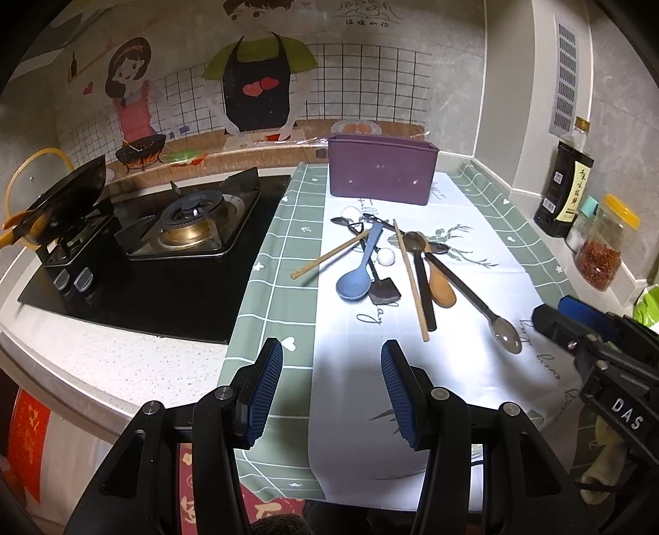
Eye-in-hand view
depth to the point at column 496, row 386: 0.18 meters
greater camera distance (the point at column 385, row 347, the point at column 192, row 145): the point at column 192, row 145
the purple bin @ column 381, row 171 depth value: 0.40 meters
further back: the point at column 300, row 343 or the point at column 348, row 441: the point at column 300, row 343
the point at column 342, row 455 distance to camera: 0.15 meters
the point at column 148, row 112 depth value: 0.44 meters
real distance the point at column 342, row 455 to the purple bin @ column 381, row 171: 0.40 meters
